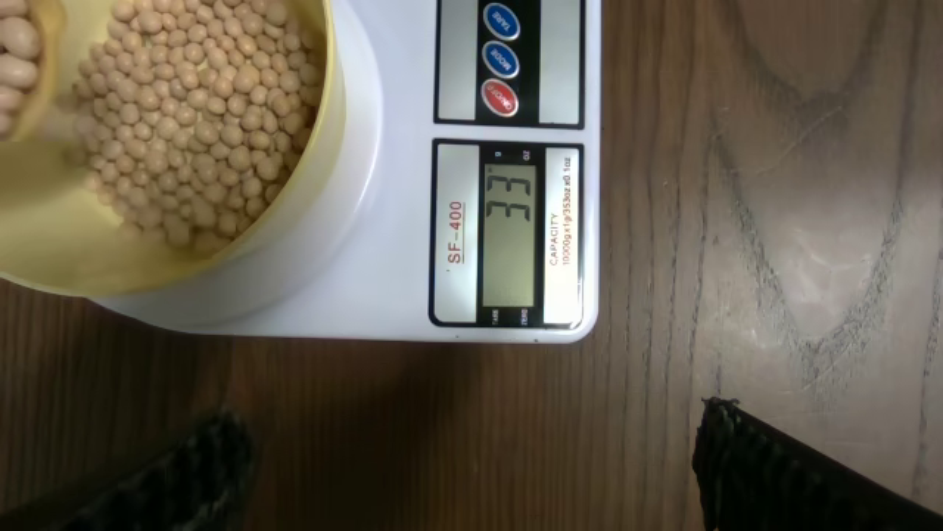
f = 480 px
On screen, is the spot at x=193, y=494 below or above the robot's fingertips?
below
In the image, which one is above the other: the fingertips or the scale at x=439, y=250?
the scale at x=439, y=250
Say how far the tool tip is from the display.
around 3.4 inches
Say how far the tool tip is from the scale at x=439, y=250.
around 3.5 inches
